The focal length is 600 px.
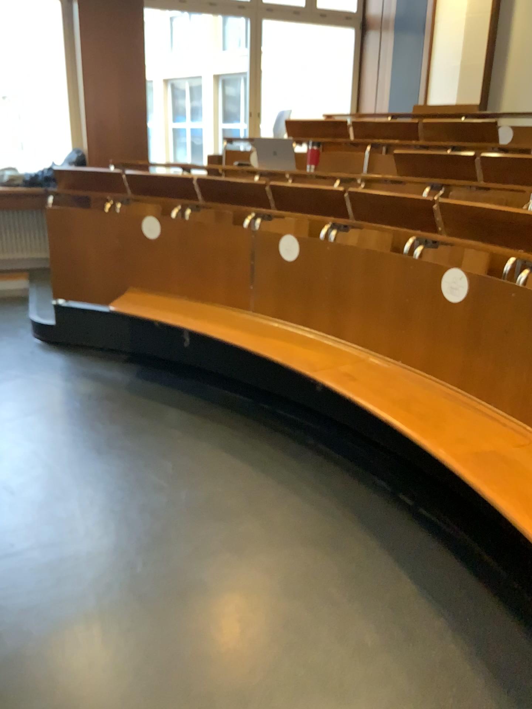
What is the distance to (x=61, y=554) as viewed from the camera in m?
2.20

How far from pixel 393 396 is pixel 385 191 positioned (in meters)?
1.07

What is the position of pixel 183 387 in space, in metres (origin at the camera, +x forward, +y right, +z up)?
(3.67, -0.50, -0.25)

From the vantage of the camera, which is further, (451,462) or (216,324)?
(216,324)

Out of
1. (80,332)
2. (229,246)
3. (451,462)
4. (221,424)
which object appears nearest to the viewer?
(451,462)

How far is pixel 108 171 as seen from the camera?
4.07 meters

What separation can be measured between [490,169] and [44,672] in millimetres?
3174

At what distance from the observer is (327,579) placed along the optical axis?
2.12 meters

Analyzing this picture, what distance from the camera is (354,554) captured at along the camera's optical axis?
2.26 meters

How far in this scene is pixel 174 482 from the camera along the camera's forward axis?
2.69m

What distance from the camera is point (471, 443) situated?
2.12 m

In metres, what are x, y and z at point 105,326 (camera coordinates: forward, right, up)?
(4.22, -1.13, 0.14)

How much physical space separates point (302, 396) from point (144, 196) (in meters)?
1.75

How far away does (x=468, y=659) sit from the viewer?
1.82 meters

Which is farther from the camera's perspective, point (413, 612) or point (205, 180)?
point (205, 180)

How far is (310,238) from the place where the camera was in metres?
3.16

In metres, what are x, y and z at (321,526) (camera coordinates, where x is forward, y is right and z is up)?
(2.41, 0.23, -0.73)

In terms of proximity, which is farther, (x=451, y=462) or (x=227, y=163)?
(x=227, y=163)

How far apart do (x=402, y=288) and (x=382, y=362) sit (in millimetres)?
369

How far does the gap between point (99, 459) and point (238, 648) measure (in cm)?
130

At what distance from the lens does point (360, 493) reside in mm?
2641

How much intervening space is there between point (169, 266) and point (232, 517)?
6.27ft

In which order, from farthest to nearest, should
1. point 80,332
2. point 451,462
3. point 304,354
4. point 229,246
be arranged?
point 80,332, point 229,246, point 304,354, point 451,462
